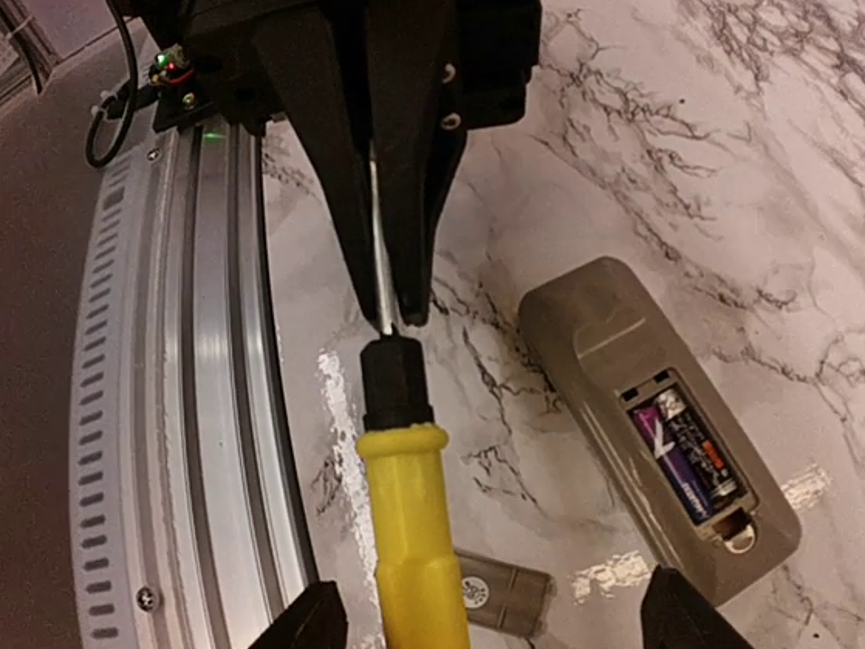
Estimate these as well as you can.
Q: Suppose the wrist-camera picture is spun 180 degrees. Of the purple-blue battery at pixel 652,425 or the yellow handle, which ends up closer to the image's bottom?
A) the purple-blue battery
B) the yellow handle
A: A
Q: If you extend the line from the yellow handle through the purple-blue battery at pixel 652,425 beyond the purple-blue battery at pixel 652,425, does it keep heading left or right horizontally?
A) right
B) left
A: A
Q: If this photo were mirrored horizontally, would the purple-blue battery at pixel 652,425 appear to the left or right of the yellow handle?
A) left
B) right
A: A
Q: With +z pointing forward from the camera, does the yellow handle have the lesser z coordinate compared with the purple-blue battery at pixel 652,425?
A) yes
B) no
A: A
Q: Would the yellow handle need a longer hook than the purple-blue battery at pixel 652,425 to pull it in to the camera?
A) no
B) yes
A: A
